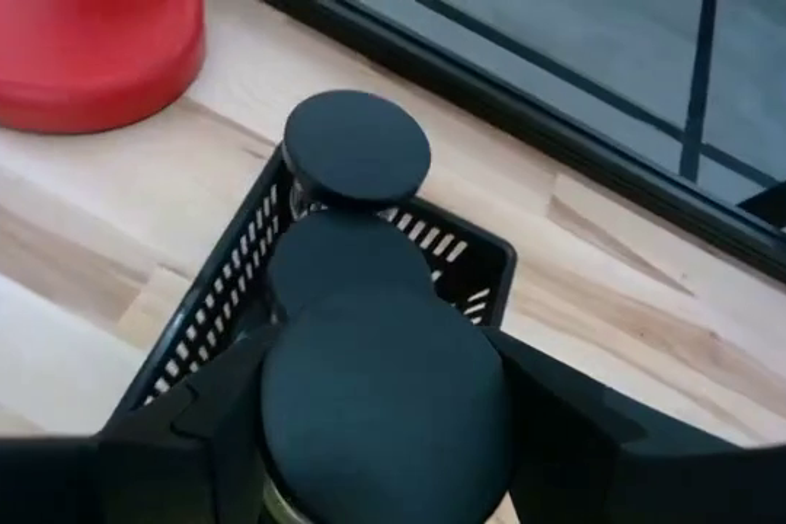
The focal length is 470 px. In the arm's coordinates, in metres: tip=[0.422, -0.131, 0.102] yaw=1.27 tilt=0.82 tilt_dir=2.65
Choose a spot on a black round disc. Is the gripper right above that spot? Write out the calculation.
Black round disc: pixel (380, 401)
Spot straight below the gripper: (379, 345)
Offset right in the image ≈ -0.008 m
Offset up in the image ≈ -0.017 m
Image right, in the arm's axes = (cos(yaw), sin(yaw)) = (cos(1.27), sin(1.27)) = (0.296, 0.955)
Image up, in the arm's axes = (-sin(yaw), cos(yaw)) = (-0.955, 0.296)
Move = offset right · image right + offset up · image up = -0.008 · (0.296, 0.955) + (-0.017) · (-0.955, 0.296) = (0.014, -0.013) m
New position = tip + move = (0.422, -0.131) + (0.014, -0.013) = (0.436, -0.144) m
Length of the move = √(0.014² + (-0.013)²) = 0.019 m
Lined up (within 0.02 m)? 0.019 < 0.02, so yes
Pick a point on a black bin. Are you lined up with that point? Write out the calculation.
Black bin: pixel (217, 315)
Spot straight below the gripper: (379, 345)
Offset right in the image ≈ -0.041 m
Offset up in the image ≈ 0.029 m
Image right, in the arm's axes = (cos(yaw), sin(yaw)) = (cos(1.27), sin(1.27)) = (0.296, 0.955)
Image up, in the arm's axes = (-sin(yaw), cos(yaw)) = (-0.955, 0.296)
Move = offset right · image right + offset up · image up = -0.041 · (0.296, 0.955) + 0.029 · (-0.955, 0.296) = (-0.040, -0.031) m
New position = tip + move = (0.422, -0.131) + (-0.040, -0.031) = (0.382, -0.162) m
Length of the move = √((-0.040)² + (-0.031)²) = 0.051 m
Lined up (within 0.02 m)? 0.051 ≥ 0.02, so no
